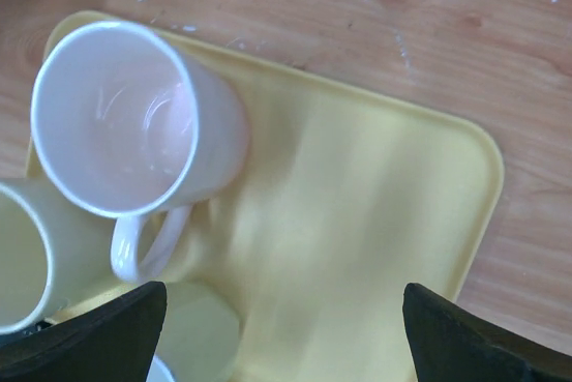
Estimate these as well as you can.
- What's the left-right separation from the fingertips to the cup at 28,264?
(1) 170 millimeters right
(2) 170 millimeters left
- 2
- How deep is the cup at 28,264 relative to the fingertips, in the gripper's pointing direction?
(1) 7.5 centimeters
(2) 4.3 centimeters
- 1
